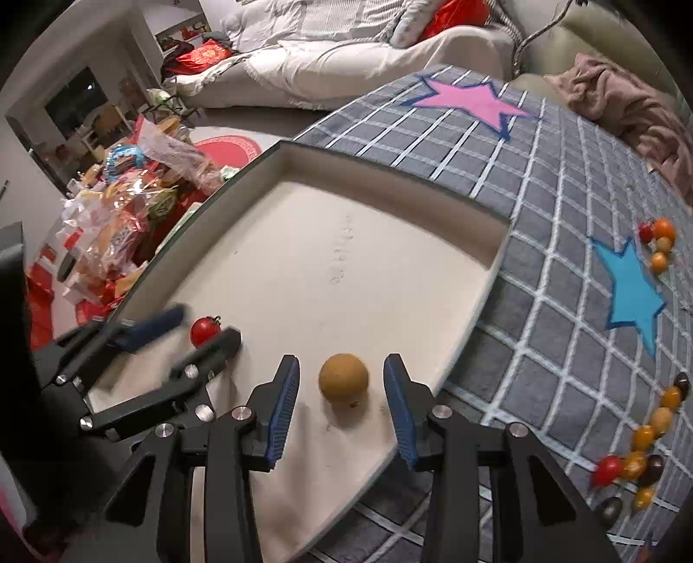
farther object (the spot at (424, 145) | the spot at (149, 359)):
The spot at (424, 145)
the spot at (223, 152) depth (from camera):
66cm
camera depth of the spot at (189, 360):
12cm
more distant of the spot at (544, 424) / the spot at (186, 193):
The spot at (186, 193)
